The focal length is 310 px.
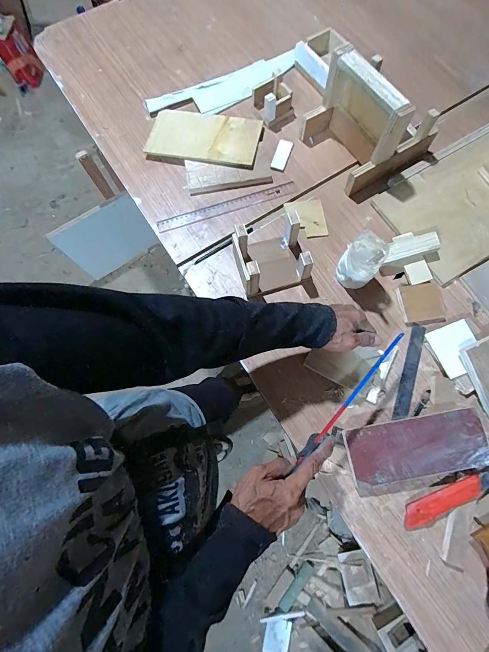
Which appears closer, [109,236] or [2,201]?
[109,236]

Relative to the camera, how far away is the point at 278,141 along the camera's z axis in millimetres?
698

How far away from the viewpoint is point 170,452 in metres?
0.431

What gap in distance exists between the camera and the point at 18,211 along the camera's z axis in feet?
5.142

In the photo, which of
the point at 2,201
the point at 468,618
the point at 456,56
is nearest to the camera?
the point at 456,56

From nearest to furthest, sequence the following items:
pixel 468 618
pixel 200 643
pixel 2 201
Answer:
pixel 200 643
pixel 468 618
pixel 2 201

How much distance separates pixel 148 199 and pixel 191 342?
437 millimetres

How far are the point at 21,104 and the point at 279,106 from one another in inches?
76.05

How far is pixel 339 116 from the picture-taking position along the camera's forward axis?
2.178 ft

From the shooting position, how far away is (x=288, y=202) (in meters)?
0.654

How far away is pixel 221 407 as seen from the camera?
0.719m

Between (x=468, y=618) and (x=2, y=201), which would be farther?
(x=2, y=201)

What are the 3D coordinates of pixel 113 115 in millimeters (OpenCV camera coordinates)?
(-302, -488, 733)

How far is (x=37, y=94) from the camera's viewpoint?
1.777 m

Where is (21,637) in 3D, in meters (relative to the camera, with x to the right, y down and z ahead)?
(-0.118, 0.165, 0.169)

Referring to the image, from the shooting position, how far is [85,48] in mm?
791

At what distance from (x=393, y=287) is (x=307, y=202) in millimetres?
246

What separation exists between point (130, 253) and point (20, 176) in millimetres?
820

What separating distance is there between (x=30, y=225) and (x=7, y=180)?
1.063 feet

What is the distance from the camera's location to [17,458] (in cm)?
20.0

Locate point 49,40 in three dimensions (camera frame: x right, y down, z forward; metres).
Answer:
(-0.496, -0.729, 0.811)

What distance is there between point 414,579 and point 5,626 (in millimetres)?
1308

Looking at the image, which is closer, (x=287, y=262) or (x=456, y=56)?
(x=287, y=262)
